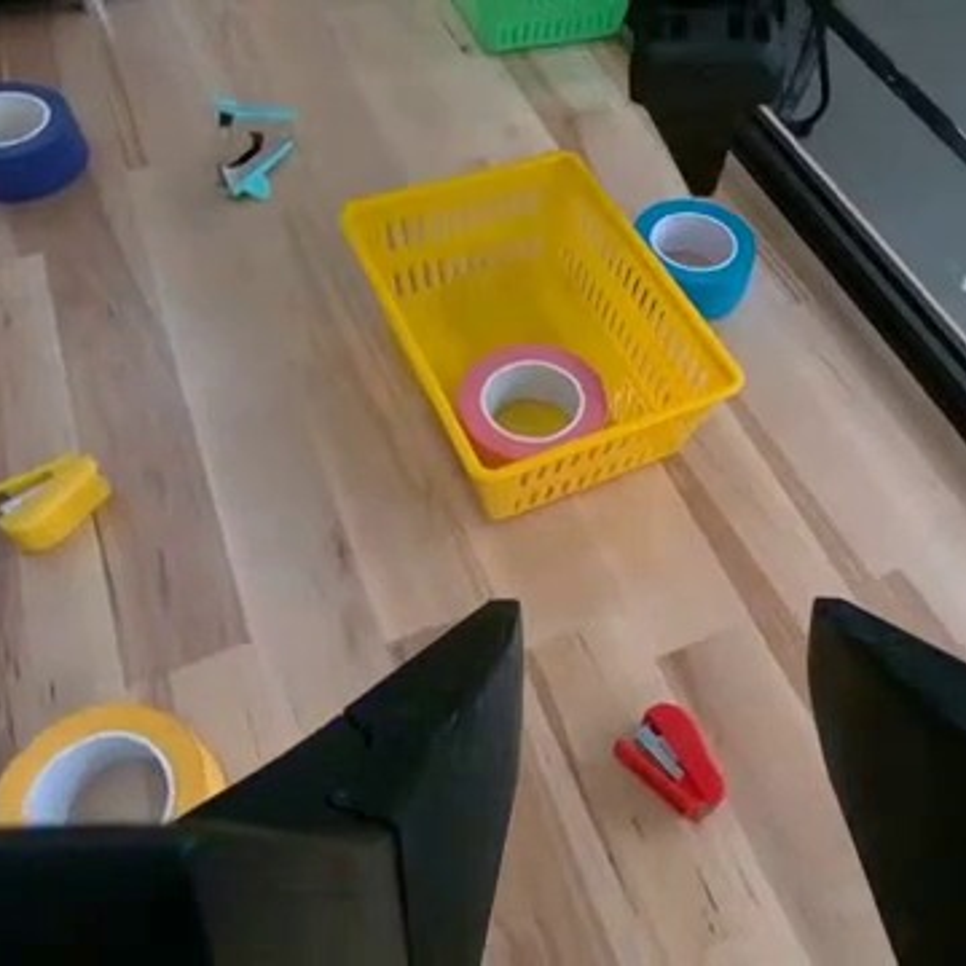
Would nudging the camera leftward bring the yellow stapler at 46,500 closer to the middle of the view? yes
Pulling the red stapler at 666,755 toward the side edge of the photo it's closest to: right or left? right
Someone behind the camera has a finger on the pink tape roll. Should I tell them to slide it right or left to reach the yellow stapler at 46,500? left
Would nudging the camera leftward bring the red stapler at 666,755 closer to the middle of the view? no
